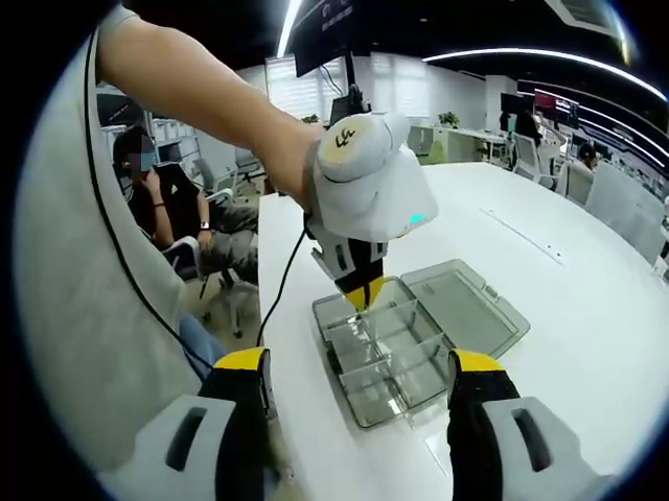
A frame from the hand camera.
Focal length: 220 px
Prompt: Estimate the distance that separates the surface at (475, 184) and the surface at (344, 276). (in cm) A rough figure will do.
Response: 75 cm.

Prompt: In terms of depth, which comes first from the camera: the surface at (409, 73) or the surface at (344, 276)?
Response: The surface at (344, 276).

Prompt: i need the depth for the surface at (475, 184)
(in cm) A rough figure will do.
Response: 71 cm.

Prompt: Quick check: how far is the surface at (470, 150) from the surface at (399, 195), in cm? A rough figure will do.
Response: 447 cm.

